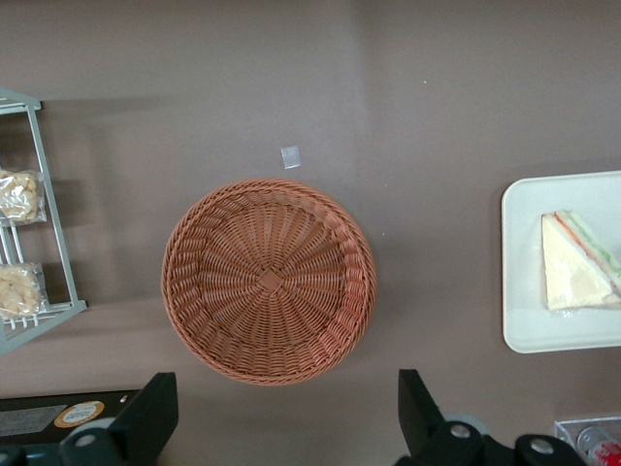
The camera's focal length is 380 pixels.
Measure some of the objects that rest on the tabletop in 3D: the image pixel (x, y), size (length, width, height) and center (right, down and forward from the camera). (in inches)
- brown wicker basket: [267, 282], [11.1, 11.1, 2.3], [-2.2, 2.7, 21.4] in

